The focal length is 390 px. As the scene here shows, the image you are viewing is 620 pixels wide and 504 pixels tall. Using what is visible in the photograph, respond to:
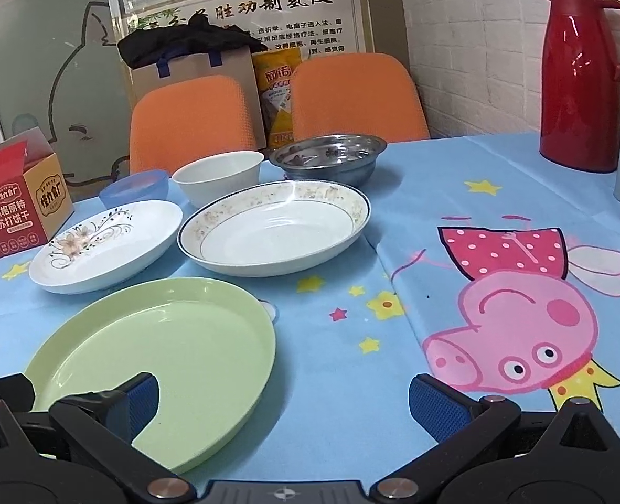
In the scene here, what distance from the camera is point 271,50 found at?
4.303 feet

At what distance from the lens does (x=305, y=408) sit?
0.202m

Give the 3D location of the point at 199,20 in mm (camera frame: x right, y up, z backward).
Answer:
(-383, 849, -1206)

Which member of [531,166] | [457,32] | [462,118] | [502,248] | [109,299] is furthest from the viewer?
[462,118]

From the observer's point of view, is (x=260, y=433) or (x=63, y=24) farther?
(x=63, y=24)

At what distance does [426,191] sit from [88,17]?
1545 millimetres

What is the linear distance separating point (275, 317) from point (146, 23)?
146.1 centimetres

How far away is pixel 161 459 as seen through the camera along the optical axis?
17.5 cm

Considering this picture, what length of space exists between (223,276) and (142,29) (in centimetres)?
138.7

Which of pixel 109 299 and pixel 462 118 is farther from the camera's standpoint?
pixel 462 118

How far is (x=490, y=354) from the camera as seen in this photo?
8.48 inches

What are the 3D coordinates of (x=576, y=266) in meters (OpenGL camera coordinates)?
(0.227, -0.008, -0.279)

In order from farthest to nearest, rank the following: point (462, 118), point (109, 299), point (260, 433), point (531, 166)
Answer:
point (462, 118)
point (531, 166)
point (109, 299)
point (260, 433)

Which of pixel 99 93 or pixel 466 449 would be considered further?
pixel 99 93

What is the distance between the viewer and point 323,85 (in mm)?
1011

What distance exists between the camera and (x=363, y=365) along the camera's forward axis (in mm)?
226

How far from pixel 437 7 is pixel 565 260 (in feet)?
3.507

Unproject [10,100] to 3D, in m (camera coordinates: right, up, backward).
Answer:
(-1.322, 0.716, -1.289)

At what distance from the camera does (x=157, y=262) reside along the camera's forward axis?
372 millimetres

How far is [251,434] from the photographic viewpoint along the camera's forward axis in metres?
0.190

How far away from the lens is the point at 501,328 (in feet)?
0.771

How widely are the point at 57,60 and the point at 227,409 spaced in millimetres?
1715

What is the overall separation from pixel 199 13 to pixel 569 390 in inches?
60.80
